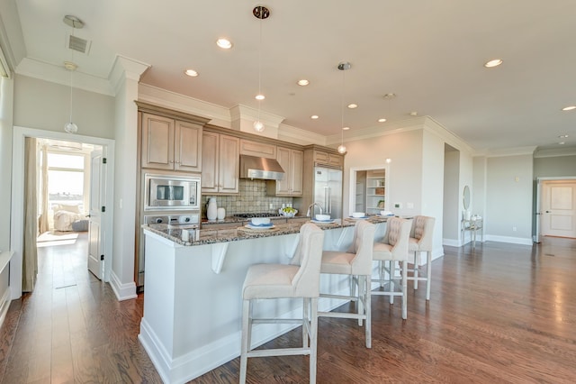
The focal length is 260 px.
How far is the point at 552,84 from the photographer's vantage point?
11.3ft

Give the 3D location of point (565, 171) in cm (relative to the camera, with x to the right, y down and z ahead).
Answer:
(851, -62, 785)

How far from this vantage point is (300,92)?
389 cm

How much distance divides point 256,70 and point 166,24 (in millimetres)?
1115

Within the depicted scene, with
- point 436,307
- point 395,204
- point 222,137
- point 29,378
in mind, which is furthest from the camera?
point 395,204

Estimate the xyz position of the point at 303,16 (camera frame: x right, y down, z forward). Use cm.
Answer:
(14, -153, 224)

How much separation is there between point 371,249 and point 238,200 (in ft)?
10.5

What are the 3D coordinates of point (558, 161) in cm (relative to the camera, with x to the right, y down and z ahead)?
(845, -94, 800)

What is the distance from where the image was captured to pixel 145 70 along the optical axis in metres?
3.20

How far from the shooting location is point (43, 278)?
377 cm

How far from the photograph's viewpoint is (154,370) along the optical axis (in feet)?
6.16

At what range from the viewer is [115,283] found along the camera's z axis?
335 cm

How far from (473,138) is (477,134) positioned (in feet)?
1.39

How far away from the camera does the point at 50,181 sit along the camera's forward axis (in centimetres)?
833

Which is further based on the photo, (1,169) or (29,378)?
(1,169)

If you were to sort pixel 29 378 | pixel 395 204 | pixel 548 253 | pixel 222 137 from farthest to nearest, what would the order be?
1. pixel 548 253
2. pixel 395 204
3. pixel 222 137
4. pixel 29 378

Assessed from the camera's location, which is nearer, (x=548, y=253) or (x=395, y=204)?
(x=395, y=204)

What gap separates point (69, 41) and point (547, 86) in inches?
235

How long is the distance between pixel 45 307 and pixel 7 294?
48 cm

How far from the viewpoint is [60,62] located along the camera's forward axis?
316 centimetres

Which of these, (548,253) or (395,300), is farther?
(548,253)

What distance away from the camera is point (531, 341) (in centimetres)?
239

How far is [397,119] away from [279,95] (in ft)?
8.41
